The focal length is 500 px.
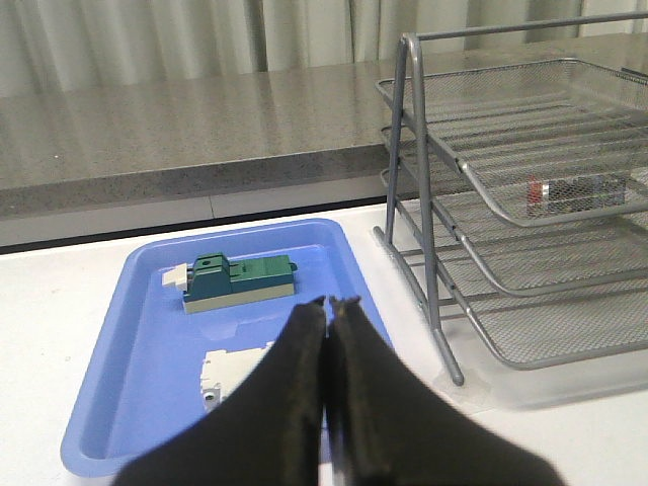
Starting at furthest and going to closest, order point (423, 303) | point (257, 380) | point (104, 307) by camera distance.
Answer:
point (104, 307), point (423, 303), point (257, 380)

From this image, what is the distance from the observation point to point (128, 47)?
111.9 cm

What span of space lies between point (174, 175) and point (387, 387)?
660 millimetres

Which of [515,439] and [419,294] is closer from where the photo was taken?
[515,439]

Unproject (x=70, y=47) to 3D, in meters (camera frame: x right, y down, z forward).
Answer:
(-0.581, -0.396, 1.144)

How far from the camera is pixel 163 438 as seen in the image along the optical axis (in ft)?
1.290

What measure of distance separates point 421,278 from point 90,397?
0.347m

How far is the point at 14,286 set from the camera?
0.624 metres

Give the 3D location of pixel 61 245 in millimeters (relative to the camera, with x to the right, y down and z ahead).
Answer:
(-379, 36, 719)

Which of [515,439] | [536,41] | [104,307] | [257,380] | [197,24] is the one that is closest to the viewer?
[257,380]

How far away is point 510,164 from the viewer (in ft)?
1.469

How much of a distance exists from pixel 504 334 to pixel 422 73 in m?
0.248

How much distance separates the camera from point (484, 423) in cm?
39.2

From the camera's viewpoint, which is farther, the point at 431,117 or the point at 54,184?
the point at 54,184

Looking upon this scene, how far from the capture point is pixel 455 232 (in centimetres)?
40.4

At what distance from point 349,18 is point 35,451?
1026 mm

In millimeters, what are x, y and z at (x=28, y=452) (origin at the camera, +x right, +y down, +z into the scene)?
(-238, 186, 402)

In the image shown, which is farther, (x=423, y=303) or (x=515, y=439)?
(x=423, y=303)

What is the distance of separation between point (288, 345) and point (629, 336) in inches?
17.42

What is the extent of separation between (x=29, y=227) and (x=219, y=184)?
268 millimetres

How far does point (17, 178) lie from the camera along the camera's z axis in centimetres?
69.7

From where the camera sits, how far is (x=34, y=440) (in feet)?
1.349

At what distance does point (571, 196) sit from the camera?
380 millimetres
